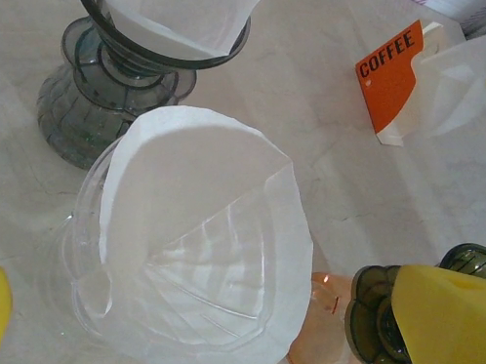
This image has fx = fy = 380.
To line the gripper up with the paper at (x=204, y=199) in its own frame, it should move 0.3 centimeters right and 4.5 centimeters down.
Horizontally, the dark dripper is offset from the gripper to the left.
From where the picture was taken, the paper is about 20.4 centimeters away.
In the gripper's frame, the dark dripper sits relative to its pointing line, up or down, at 0.1 centimeters up.
